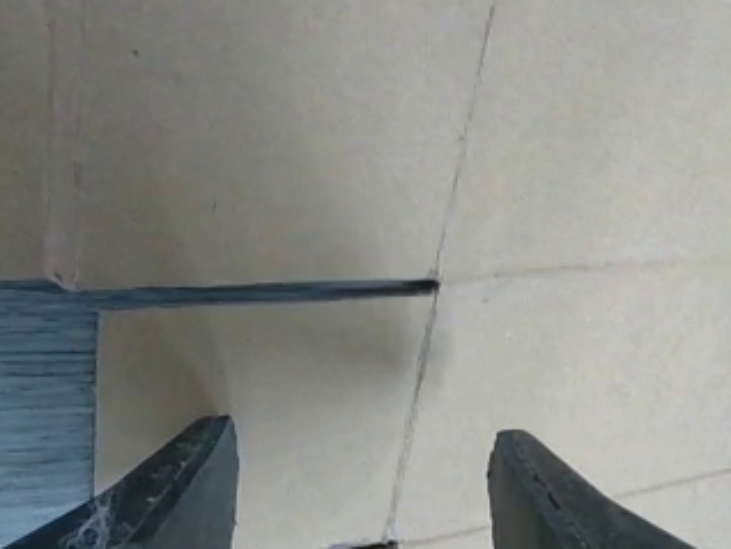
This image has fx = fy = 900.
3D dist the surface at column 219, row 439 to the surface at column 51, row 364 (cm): 2.8
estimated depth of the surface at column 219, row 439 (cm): 13.4
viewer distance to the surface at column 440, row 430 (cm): 17.8
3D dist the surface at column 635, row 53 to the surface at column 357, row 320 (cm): 6.8
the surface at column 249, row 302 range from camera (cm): 14.6
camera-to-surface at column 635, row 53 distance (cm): 16.1
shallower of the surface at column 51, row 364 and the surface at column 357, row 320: surface at column 51, row 364
